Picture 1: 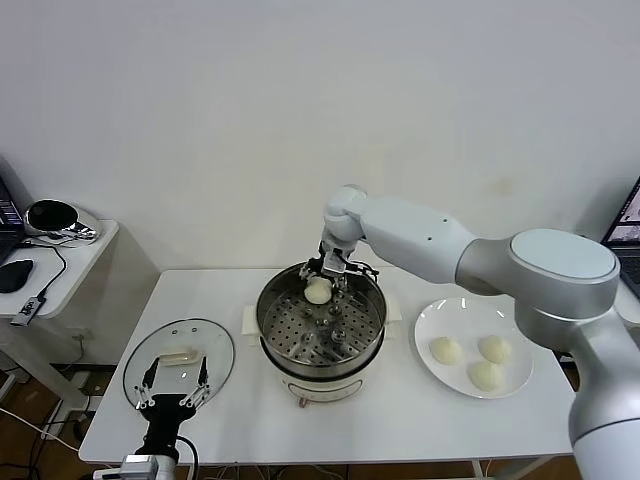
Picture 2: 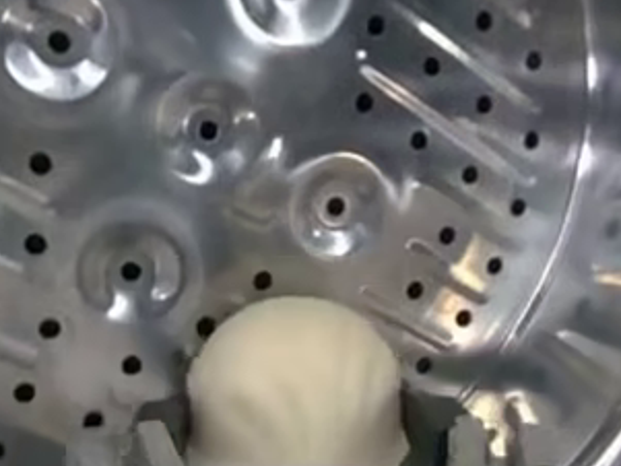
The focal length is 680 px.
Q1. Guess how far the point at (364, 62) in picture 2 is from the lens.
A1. 9 inches

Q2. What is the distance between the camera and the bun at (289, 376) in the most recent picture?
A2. 8 inches

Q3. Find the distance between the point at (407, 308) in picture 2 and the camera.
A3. 9 inches

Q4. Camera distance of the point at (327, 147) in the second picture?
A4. 9 inches

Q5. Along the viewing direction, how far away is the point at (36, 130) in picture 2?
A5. 8 inches

